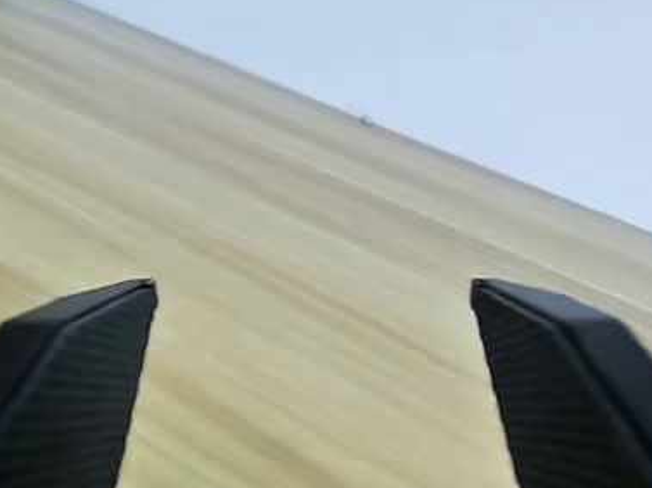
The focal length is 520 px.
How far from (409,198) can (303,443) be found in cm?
34.2

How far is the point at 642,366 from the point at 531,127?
616 millimetres

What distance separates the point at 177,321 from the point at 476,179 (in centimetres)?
46.9

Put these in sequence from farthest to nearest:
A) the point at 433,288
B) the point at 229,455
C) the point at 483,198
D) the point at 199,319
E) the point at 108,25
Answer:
1. the point at 108,25
2. the point at 483,198
3. the point at 433,288
4. the point at 199,319
5. the point at 229,455

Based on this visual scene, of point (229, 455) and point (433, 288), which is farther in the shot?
point (433, 288)

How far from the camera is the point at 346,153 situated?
0.601 metres

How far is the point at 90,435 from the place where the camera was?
79mm

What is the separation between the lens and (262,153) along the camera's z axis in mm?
527

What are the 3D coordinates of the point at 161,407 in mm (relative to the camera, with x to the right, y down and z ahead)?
(-70, 69, 222)

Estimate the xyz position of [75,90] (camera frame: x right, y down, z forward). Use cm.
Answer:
(-25.2, -15.4, 52.5)

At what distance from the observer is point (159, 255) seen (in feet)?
1.054

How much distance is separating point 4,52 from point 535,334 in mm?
655

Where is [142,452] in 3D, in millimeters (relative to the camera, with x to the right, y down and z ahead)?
(-71, 80, 201)

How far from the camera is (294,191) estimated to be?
46.6 cm

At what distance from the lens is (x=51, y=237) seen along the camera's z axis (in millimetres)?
304

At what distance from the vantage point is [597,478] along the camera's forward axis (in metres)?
0.064

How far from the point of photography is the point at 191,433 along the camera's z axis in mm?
214

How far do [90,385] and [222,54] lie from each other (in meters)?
0.766

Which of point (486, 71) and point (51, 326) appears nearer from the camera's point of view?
point (51, 326)

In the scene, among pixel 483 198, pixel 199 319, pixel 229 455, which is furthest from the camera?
pixel 483 198

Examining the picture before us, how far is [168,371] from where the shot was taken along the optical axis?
0.790 ft

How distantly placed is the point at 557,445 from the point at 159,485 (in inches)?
6.38

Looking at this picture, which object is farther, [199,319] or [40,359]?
[199,319]
